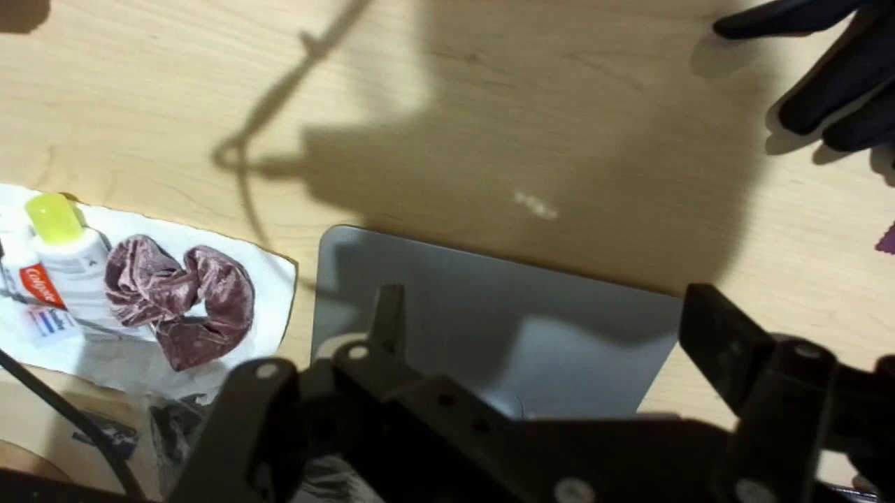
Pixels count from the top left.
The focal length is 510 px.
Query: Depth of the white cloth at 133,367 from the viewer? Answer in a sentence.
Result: It's 40.3 centimetres away.
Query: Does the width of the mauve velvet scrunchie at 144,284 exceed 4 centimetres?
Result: Yep.
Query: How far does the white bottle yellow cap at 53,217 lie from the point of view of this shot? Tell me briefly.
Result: About 31.8 centimetres from the camera.
